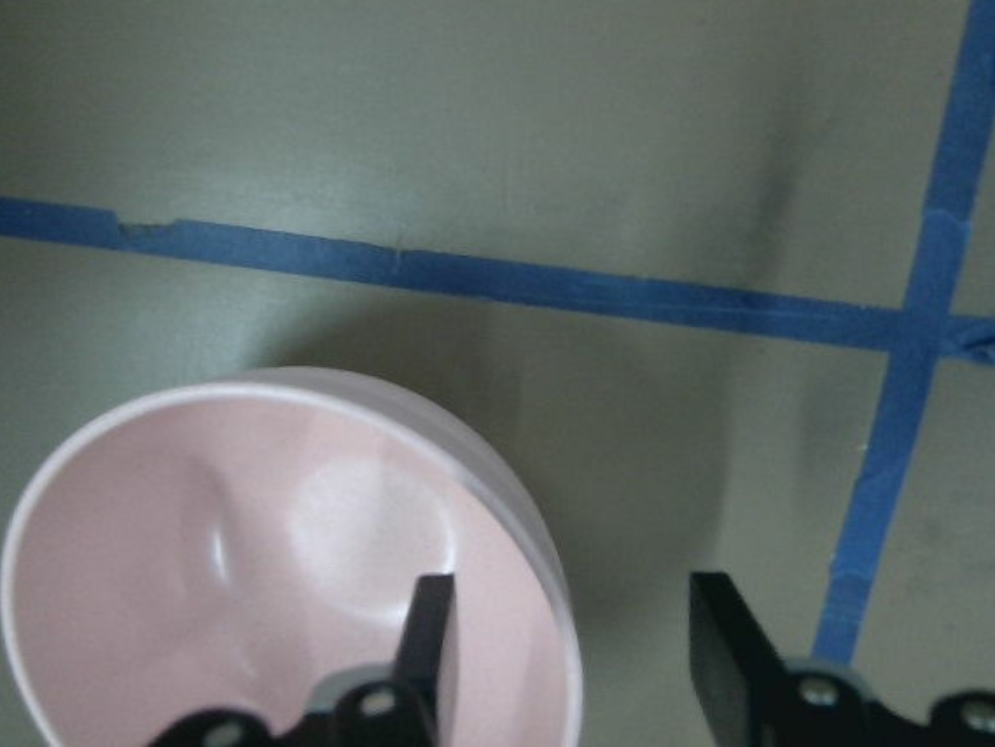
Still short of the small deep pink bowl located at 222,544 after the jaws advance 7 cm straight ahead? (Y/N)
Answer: N
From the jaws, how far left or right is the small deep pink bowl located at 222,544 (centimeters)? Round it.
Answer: left 9 cm
